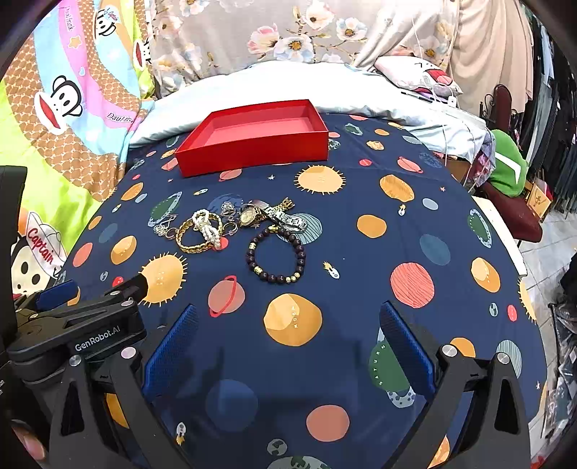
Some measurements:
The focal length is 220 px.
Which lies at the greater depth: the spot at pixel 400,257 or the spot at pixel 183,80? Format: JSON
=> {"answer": "spot at pixel 183,80"}
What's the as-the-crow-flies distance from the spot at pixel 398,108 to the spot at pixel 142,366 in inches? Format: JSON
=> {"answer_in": 26.8}
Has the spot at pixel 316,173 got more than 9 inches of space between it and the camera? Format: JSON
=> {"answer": true}
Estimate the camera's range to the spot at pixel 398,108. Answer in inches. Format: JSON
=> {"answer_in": 18.7}
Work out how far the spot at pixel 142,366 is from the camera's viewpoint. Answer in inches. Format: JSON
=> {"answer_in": 2.3}
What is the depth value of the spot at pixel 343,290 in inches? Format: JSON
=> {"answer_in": 7.4}
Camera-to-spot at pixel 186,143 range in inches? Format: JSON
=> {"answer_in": 13.2}
